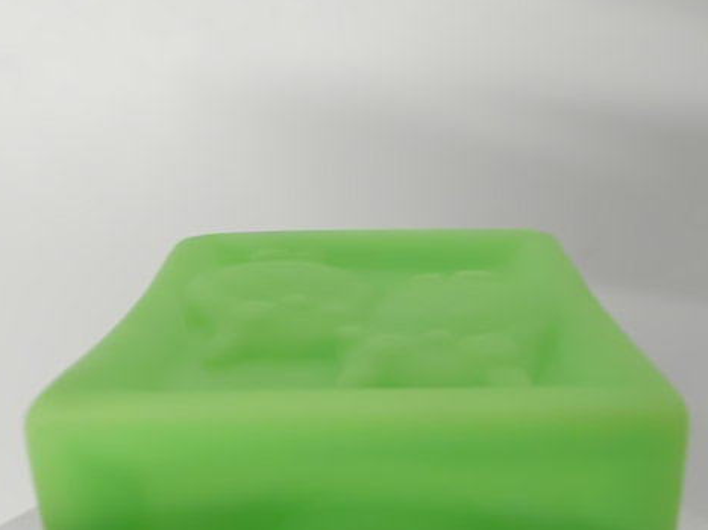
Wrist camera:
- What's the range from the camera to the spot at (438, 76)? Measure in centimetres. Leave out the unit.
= 24.9
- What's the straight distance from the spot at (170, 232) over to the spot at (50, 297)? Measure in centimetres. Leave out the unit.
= 5.0
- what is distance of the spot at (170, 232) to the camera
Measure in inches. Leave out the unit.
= 10.5
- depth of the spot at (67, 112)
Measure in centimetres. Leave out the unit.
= 25.7
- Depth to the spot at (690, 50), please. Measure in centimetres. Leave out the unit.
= 24.3
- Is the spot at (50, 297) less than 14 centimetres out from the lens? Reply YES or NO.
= NO
